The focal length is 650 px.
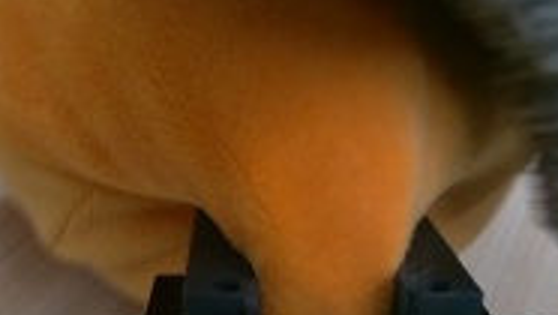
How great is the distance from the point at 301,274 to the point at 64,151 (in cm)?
3.8

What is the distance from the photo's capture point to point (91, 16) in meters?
0.078

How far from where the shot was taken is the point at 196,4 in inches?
3.21

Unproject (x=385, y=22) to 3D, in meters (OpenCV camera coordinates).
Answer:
(0.014, -0.018, 0.091)

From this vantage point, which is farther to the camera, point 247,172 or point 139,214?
point 139,214

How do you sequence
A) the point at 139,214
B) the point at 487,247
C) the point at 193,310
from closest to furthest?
the point at 193,310, the point at 139,214, the point at 487,247

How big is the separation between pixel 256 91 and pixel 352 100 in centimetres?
1.1

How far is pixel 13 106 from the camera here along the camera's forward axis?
0.089 metres

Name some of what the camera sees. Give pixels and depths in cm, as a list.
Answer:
- orange cloth (214, 76): 7.7 cm

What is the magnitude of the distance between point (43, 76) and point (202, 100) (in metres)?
0.023

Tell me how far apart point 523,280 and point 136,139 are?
0.612 feet

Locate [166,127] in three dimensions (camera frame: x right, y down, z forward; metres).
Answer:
(-0.014, -0.004, 0.080)

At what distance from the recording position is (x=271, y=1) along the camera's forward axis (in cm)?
9.0

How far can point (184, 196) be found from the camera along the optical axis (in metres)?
0.089

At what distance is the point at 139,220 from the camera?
0.345 feet

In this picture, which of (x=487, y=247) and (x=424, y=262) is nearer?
(x=424, y=262)

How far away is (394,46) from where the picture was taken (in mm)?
90

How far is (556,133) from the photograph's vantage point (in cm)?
7.9
